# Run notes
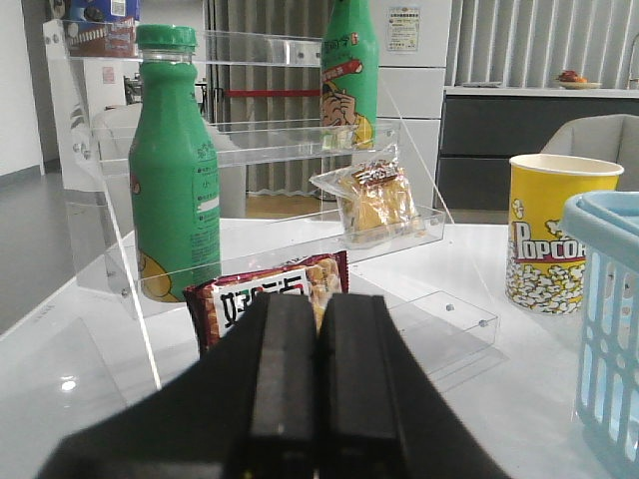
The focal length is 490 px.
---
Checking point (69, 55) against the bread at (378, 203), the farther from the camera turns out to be the bread at (378, 203).
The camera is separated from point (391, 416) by 7.3cm.
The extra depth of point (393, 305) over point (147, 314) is 22.7cm.
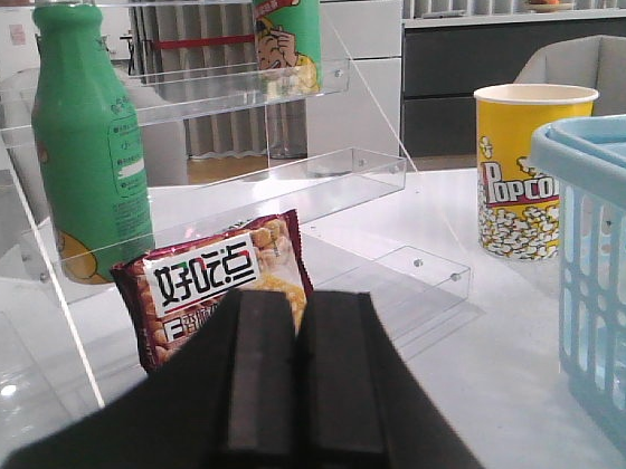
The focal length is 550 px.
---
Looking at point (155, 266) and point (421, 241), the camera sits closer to point (155, 266).
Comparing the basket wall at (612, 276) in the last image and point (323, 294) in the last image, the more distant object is the basket wall at (612, 276) in the last image.
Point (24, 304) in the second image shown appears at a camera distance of 57.0cm.
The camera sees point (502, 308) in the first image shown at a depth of 60.7cm.
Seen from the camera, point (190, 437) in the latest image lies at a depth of 6.8cm.
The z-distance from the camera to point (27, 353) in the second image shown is 48.7cm.
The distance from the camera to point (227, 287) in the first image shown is 35.8cm.
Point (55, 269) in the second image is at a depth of 36.6cm.
